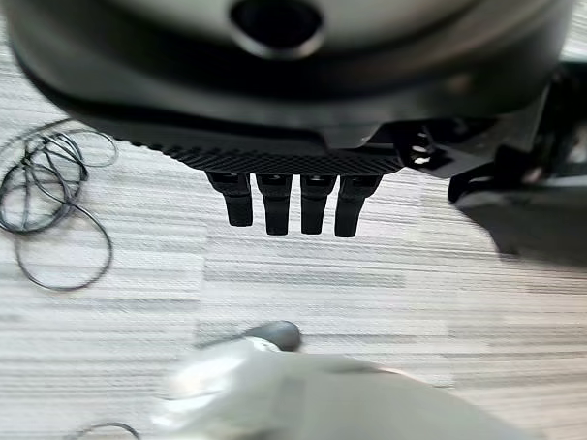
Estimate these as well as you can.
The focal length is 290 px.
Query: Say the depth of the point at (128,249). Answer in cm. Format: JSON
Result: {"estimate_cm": 59.1}
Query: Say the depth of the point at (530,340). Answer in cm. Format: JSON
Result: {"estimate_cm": 69.8}
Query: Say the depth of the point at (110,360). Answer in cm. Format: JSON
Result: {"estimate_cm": 55.5}
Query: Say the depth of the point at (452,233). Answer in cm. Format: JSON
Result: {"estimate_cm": 71.0}
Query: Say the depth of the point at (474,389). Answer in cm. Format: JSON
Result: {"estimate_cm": 65.2}
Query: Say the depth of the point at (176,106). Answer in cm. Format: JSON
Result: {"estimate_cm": 5.8}
